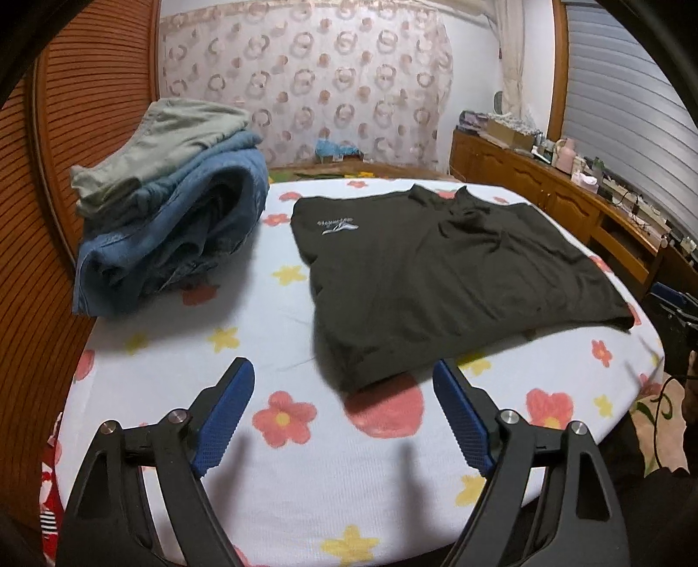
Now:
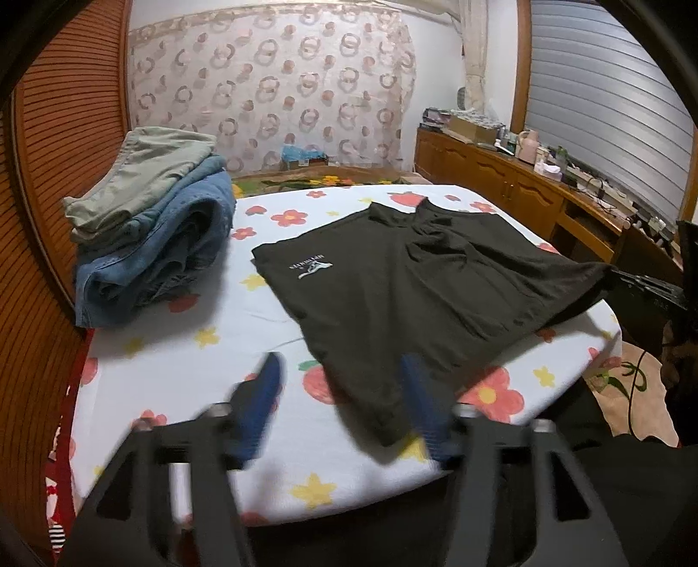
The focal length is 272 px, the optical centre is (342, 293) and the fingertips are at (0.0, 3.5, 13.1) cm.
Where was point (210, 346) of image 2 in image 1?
[227, 351]
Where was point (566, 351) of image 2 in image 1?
[620, 377]
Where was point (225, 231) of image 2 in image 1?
[256, 210]
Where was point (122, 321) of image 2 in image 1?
[125, 312]
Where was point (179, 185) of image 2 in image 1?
[203, 155]
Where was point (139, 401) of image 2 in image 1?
[134, 407]
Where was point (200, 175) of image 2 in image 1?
[229, 147]
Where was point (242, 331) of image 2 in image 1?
[269, 335]
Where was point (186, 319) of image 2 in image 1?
[201, 315]
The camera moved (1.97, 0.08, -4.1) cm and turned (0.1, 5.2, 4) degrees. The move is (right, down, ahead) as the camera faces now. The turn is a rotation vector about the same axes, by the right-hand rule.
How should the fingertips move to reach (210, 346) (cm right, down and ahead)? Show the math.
Same point in image 1: (227, 351)
Lens distortion: large, but it mostly cancels out here
With the camera's turn undone = (227, 351) rotated by (-0.1, -5.2, -4) degrees = (201, 363)
Parallax in y = 363 - 346 = 17 px
Pixels from centre = 363 - 293 = 70 px
Depth = (focal length × move down - pixels from centre × move ahead) / parallax = (272 × 0.08 - 70 × (-4.1)) / 17 = (21.76 - (-287)) / 17 = 308.76 / 17 = 18.2 cm
Right of the camera ≈ -9.8 cm
Down from the camera ≈ 4.0 cm
From the fingertips = (right, down, depth) - fingertips = (-9.8, 4.0, 18.2) - (0.0, 3.5, 13.1) = (-9.8, 0.5, 5.1) cm
Between the fingers? no
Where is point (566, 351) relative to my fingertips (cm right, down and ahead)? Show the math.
Same point in image 1: (620, 377)
Lens distortion: too large to triangulate
Depth ≈ 19.4 cm
Right of the camera ≈ 22.0 cm
Down from the camera ≈ 5.7 cm
From the fingertips = (right, down, depth) - fingertips = (22.0, 5.7, 19.4) - (0.0, 3.5, 13.1) = (22.0, 2.2, 6.3) cm
Between the fingers? no
